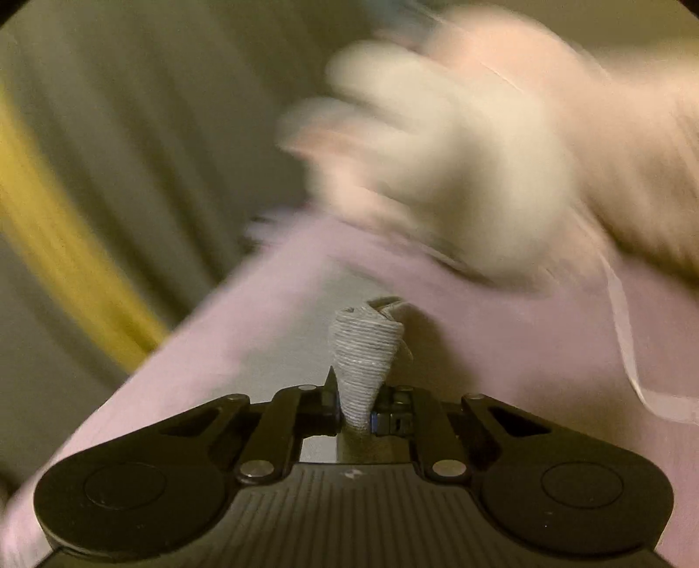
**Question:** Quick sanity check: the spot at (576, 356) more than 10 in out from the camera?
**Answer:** no

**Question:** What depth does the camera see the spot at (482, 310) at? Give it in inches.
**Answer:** 9.5

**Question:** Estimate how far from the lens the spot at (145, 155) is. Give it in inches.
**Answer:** 35.2

